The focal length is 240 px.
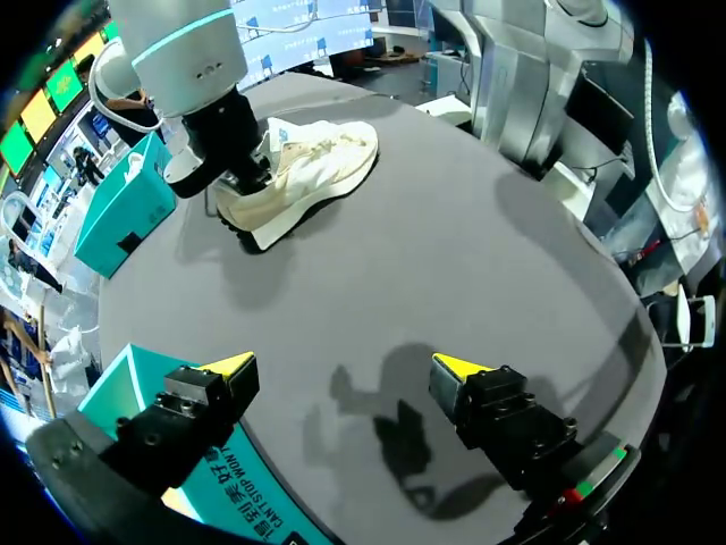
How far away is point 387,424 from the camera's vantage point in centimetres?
21.7

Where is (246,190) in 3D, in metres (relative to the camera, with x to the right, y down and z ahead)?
(-0.139, -0.104, 0.279)

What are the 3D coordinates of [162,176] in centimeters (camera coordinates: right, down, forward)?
(-47.9, -23.5, 42.6)

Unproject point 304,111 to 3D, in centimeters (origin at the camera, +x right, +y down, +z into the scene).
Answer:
(-13.1, -42.5, 53.3)

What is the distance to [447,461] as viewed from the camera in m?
0.18

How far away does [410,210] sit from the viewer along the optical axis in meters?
0.33

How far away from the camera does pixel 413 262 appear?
0.974ft

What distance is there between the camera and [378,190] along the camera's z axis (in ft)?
1.18

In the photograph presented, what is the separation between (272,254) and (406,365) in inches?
9.17

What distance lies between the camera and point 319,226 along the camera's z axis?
34.4 cm

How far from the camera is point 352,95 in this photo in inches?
21.37

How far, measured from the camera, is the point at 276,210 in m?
0.31

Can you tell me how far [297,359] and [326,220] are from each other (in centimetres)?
19.7

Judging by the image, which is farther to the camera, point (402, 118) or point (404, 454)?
point (402, 118)

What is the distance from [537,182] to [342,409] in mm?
487

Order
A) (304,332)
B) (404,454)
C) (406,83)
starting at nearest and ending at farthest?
(404,454) → (304,332) → (406,83)

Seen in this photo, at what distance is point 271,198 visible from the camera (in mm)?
288

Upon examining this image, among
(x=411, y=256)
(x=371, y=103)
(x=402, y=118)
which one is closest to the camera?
(x=411, y=256)

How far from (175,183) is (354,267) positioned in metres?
0.23

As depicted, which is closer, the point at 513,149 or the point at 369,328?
the point at 369,328

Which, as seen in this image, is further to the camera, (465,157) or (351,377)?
(465,157)

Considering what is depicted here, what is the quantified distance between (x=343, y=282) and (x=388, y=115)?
1.370 feet

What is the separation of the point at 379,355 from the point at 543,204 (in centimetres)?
36.9
